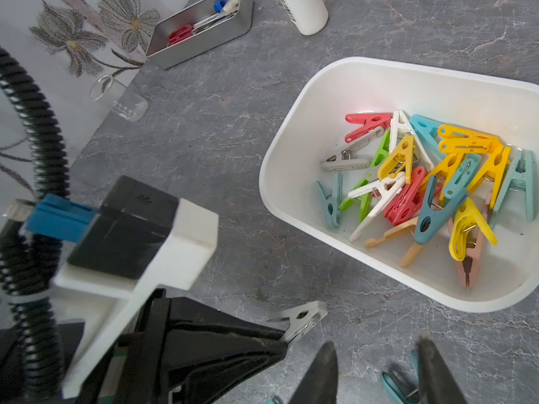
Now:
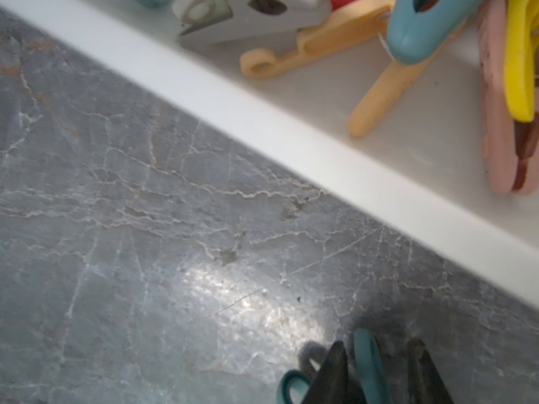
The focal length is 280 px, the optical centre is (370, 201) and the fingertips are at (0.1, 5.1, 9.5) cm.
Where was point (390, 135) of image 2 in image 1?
[419, 266]
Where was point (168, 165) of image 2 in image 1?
[335, 282]
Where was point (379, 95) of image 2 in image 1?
[412, 252]
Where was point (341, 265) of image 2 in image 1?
[404, 323]
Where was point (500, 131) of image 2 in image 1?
[457, 264]
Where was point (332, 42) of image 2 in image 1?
[395, 235]
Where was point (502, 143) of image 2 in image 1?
[459, 268]
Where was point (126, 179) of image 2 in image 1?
[318, 289]
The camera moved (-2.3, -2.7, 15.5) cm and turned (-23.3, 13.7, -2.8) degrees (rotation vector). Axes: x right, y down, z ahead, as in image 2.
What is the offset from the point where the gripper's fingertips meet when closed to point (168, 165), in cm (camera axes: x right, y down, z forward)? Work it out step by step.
Same point in image 1: (335, 282)
Lens distortion: small
Corrected for the turn = (335, 282) rotated by (23.3, -13.7, 2.8) degrees = (264, 163)
Shift in x = 264 − 168 = 96 px
Pixels from centre = 264 − 370 = -106 px
Depth = (focal length × move right − pixels from centre × move ahead) / shift = (280 × (-2.3) − (-106) × 15.5) / 96 = (-644 − (-1643)) / 96 = 999 / 96 = 10.4 cm
Right of the camera = (x − centre x) × depth / focal length = (168 − 370) × 10.4 / 280 = -7.5 cm
Down from the camera = (y − centre y) × depth / focal length = (165 − 201) × 10.4 / 280 = -1.3 cm
Offset = (right, down, depth) − fingertips = (-7.5, -1.3, 10.4) − (0.1, 5.1, 9.5) = (-7.6, -6.4, 0.9) cm
Between the fingers? no
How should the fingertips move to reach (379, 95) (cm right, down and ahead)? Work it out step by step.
Same point in image 1: (412, 252)
Lens distortion: small, but non-square pixels can throw off triangulation
Depth by eye ≈ 8.3 cm
Right of the camera ≈ 0.3 cm
Down from the camera ≈ -3.0 cm
Offset = (right, down, depth) − fingertips = (0.3, -3.0, 8.3) − (0.1, 5.1, 9.5) = (0.2, -8.1, -1.2) cm
Between the fingers? no
